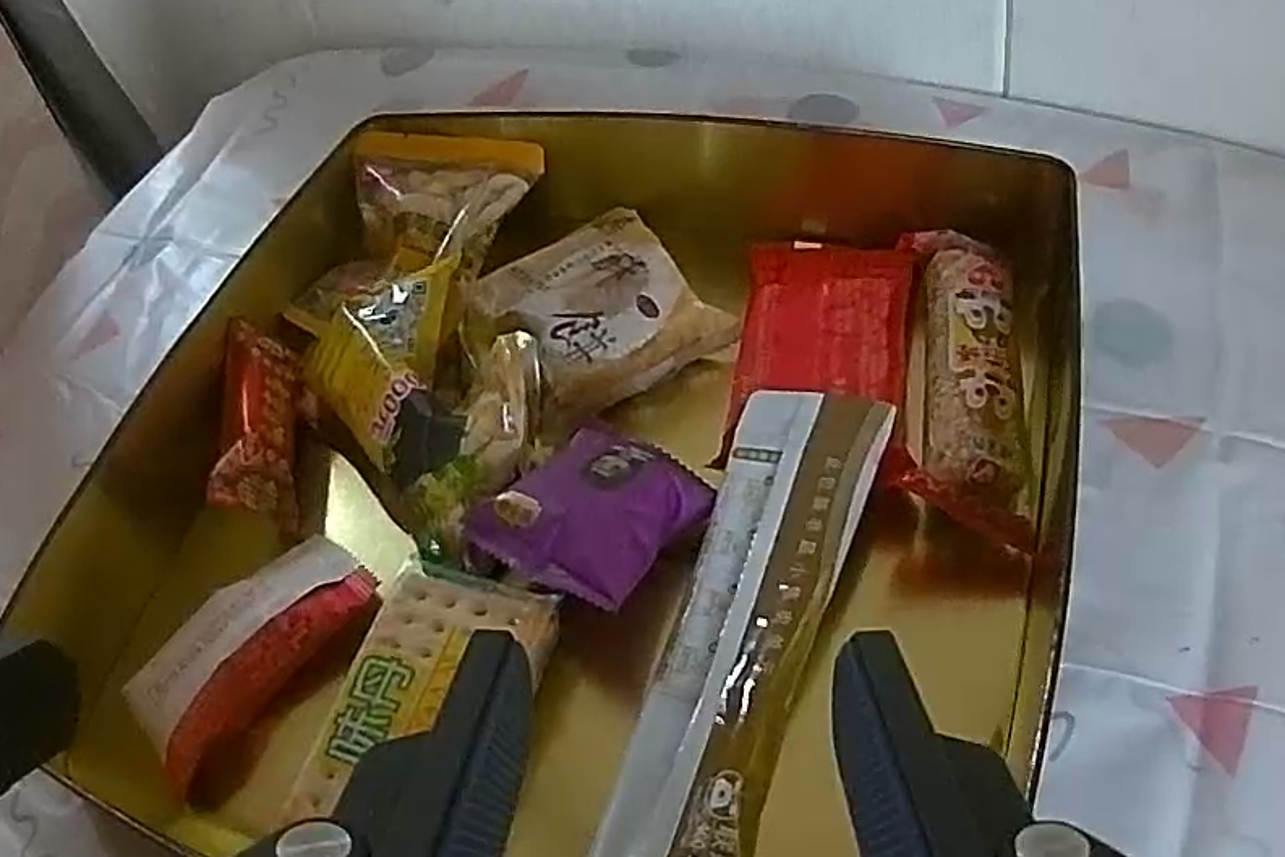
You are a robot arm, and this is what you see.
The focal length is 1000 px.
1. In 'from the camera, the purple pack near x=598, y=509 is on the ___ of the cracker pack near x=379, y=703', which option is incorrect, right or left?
Left
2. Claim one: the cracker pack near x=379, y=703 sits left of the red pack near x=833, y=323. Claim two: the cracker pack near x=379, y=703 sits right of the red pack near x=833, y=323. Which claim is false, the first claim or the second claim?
The second claim
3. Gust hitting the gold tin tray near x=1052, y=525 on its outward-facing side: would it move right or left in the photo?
Left
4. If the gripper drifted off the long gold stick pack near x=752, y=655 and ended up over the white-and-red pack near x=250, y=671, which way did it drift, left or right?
Left
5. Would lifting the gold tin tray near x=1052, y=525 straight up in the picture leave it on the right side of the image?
Yes
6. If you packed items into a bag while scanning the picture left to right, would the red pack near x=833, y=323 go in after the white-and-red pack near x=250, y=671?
Yes
